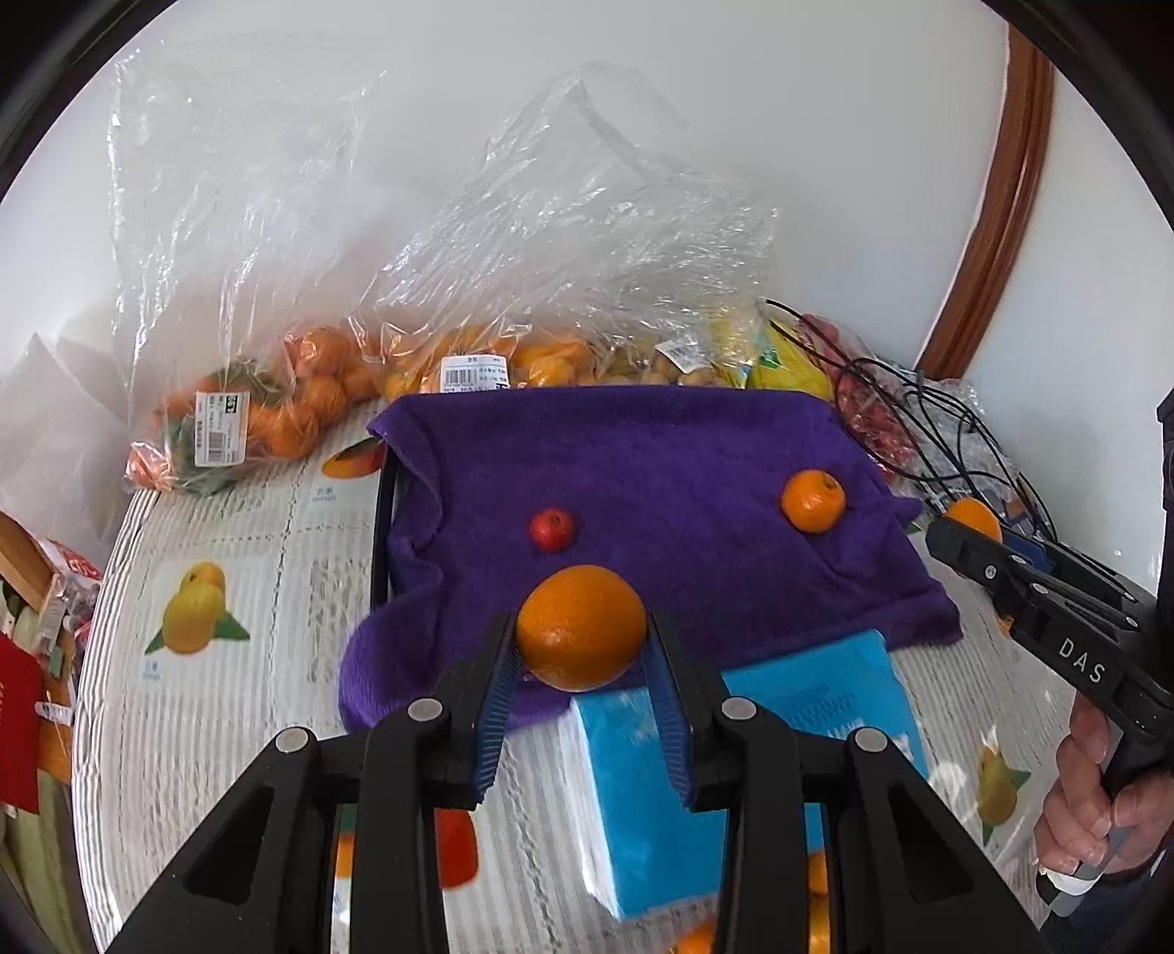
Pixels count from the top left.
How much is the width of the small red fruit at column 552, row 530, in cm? 2.6 centimeters.
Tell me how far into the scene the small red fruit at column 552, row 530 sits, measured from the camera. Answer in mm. 241 millimeters.
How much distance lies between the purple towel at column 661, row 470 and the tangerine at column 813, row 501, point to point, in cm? 10.5 centimeters.
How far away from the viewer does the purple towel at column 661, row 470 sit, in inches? 11.9 inches.
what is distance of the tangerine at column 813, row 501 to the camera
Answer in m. 0.263 meters.
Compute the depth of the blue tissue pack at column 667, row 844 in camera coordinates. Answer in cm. 11.5 centimeters.
